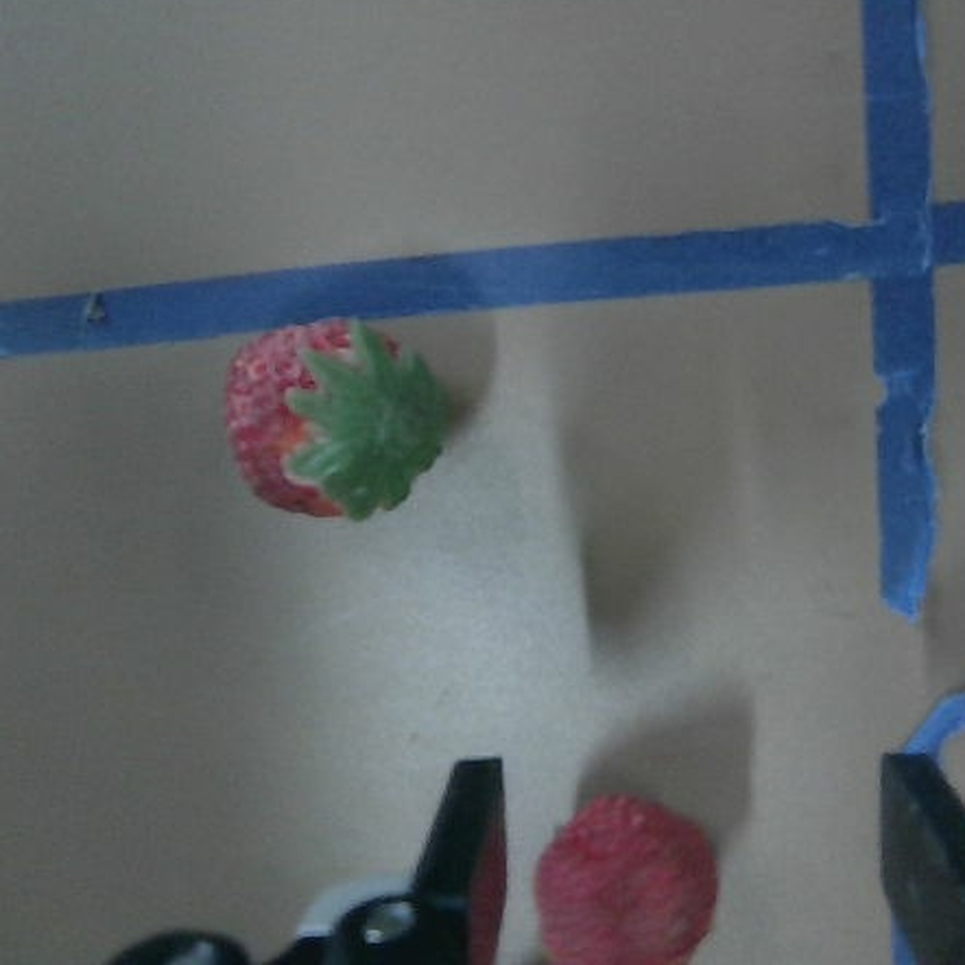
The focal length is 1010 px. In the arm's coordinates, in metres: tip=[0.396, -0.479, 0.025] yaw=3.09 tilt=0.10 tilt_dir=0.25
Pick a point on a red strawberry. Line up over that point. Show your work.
Red strawberry: pixel (625, 878)
Going straight down, the gripper lands at: (694, 749)
Error right in the image ≈ -0.012 m
Error up in the image ≈ -0.018 m
Image right, in the arm's axes = (cos(yaw), sin(yaw)) = (cos(3.09), sin(3.09)) = (-0.999, 0.052)
Image up, in the arm's axes = (-sin(yaw), cos(yaw)) = (-0.052, -0.999)
Move = error right × image right + error up × image up = -0.012 × (-0.999, 0.052) + (-0.018) × (-0.052, -0.999) = (0.013, 0.017) m
Goal = tip + move = (0.396, -0.479) + (0.013, 0.017) = (0.409, -0.462) m
Distance to move = √(0.013² + 0.017²) = 0.021 m
Lined up before moving (within 0.02 m)? 0.021 ≥ 0.02, so no
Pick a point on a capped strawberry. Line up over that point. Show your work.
Capped strawberry: pixel (335, 422)
Going straight down, the gripper lands at: (694, 749)
Error right in the image ≈ -0.049 m
Error up in the image ≈ 0.064 m
Image right, in the arm's axes = (cos(yaw), sin(yaw)) = (cos(3.09), sin(3.09)) = (-0.999, 0.052)
Image up, in the arm's axes = (-sin(yaw), cos(yaw)) = (-0.052, -0.999)
Move = error right × image right + error up × image up = -0.049 × (-0.999, 0.052) + 0.064 × (-0.052, -0.999) = (0.046, -0.066) m
Goal = tip + move = (0.396, -0.479) + (0.046, -0.066) = (0.442, -0.545) m
Distance to move = √(0.046² + (-0.066)²) = 0.080 m
Lined up before moving (within 0.02 m)? 0.080 ≥ 0.02, so no
